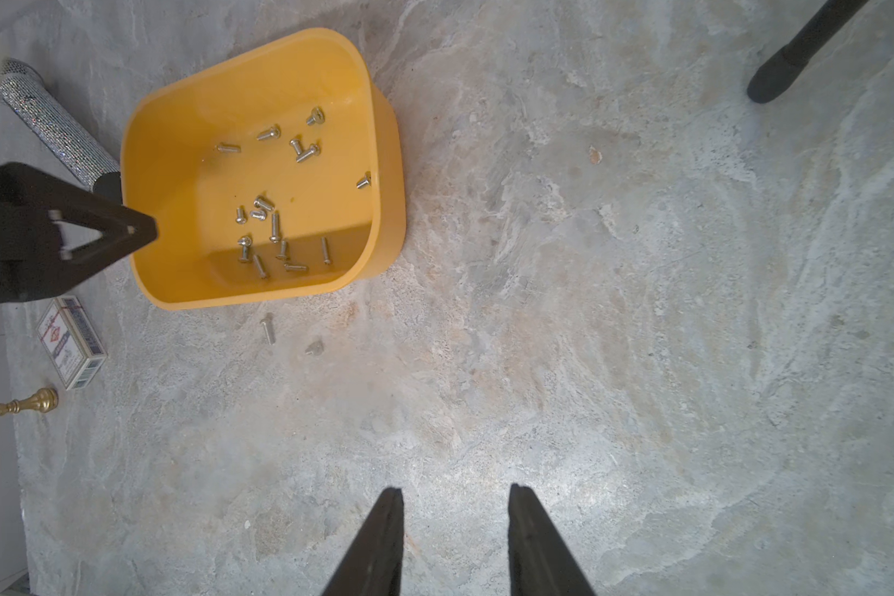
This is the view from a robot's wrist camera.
the shallow yellow plastic storage box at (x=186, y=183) left/right of gripper = Left
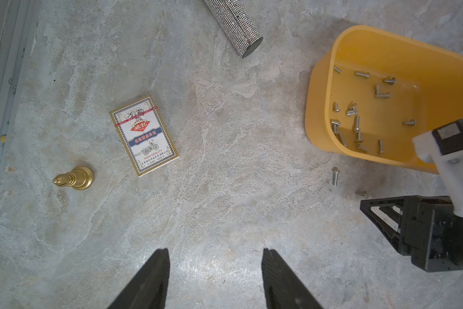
the yellow box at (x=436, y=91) left/right of gripper = Right
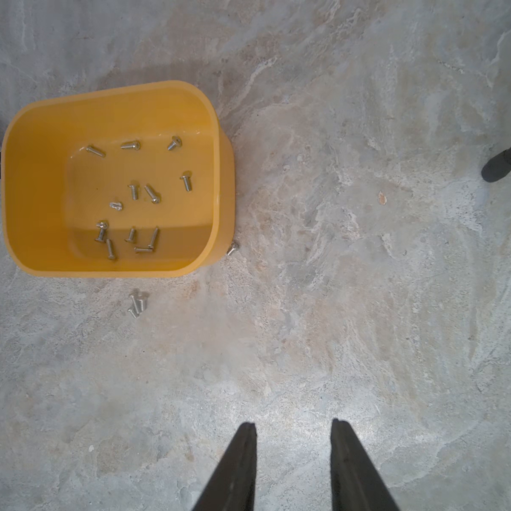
the yellow plastic tub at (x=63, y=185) left/right of gripper = Left
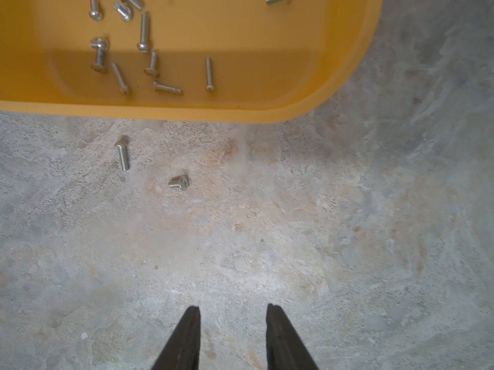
the shallow yellow plastic storage box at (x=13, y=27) left/right of gripper = Left
